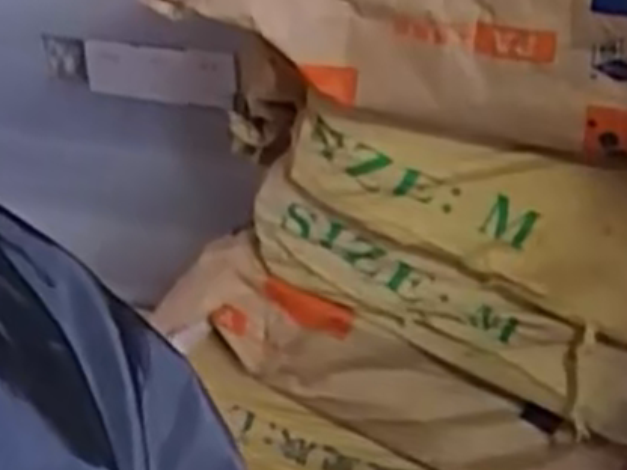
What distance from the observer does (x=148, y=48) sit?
6.077ft

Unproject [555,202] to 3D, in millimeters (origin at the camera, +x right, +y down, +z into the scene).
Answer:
(229, -31, 1079)

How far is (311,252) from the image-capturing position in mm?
1245

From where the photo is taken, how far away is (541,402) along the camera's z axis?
1178mm

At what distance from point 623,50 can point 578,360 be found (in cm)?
32.9

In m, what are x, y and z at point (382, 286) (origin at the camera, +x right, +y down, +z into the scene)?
(0.073, 0.055, 1.209)

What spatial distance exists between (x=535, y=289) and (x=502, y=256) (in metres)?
0.045

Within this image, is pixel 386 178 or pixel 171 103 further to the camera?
pixel 171 103

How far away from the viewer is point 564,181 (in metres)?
1.077

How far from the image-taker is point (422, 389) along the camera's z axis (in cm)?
127.3

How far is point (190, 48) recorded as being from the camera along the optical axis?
5.926 ft

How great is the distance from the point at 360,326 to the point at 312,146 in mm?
217

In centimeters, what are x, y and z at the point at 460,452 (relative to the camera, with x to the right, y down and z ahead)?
(16.5, 24.4, 128.8)

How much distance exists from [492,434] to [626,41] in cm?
50.8

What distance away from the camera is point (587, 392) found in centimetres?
113.4

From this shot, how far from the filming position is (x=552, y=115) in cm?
99.2

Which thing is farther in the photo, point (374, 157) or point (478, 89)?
point (374, 157)

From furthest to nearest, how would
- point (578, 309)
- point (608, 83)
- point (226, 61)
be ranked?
1. point (226, 61)
2. point (578, 309)
3. point (608, 83)

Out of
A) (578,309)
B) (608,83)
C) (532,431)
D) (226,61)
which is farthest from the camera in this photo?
(226,61)

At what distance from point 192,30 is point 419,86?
848 mm

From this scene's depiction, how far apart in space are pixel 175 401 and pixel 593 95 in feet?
2.553

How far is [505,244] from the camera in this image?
1.093m
